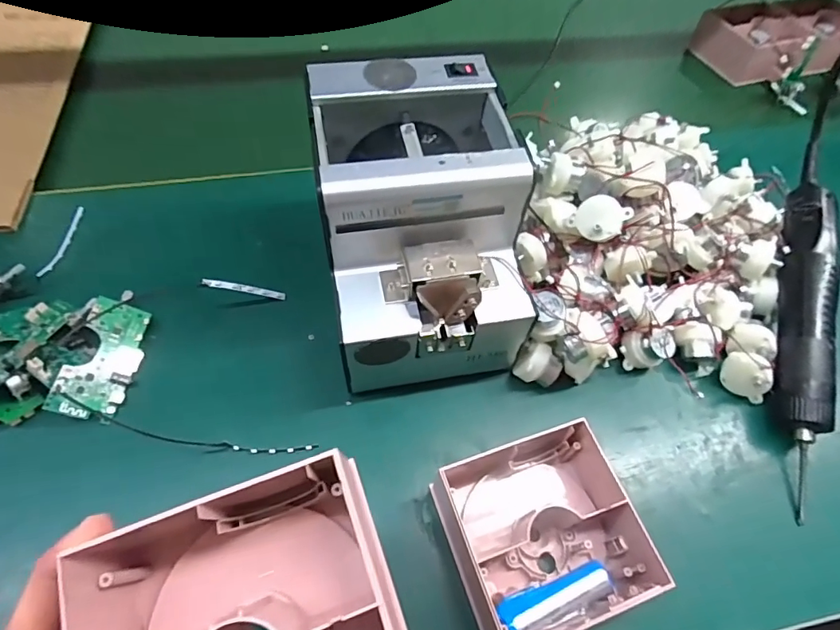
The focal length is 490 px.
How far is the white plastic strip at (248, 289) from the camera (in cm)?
37.7
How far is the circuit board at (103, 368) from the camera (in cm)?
34.6
